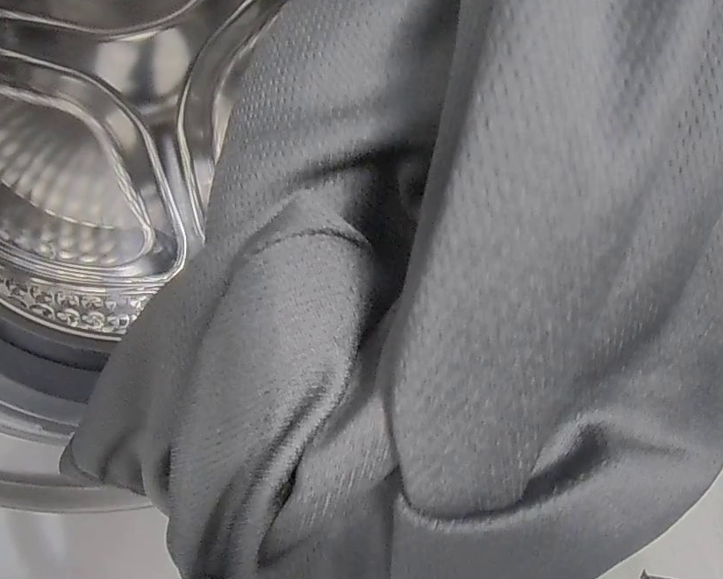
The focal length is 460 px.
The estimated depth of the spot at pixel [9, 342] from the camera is 23.8 centimetres.
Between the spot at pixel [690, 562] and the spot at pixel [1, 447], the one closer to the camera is the spot at pixel [1, 447].
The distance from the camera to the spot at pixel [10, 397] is 20.6 centimetres.
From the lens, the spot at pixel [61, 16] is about 33.7 centimetres away.
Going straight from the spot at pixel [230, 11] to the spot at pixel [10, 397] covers 37.8 centimetres.
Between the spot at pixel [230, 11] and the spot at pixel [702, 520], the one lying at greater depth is the spot at pixel [702, 520].
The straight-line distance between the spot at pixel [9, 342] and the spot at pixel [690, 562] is 109.0 centimetres.
